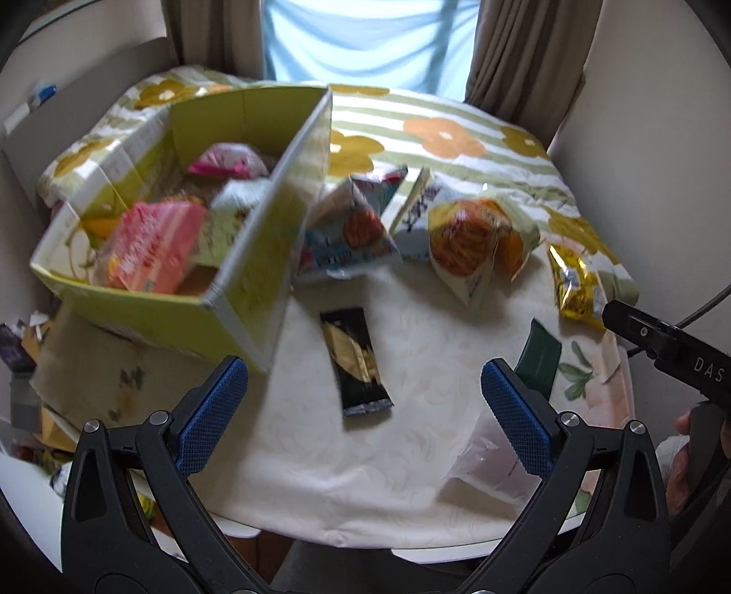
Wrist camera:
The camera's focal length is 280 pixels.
Can you estimate how far the point at column 393, row 274 is from the yellow box located at column 256, row 256? Tell me briefly. Best guess: 16.0 centimeters.
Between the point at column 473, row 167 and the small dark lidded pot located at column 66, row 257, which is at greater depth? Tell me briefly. I can't see the small dark lidded pot here.
Give a pixel on the table, and its distance along the optical axis in cm. column 411, row 439, 19.6 centimeters
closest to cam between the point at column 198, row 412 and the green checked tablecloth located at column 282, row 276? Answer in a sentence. I can't answer that: there isn't a green checked tablecloth in the photo.
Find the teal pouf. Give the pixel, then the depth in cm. I don't see any teal pouf in this image.
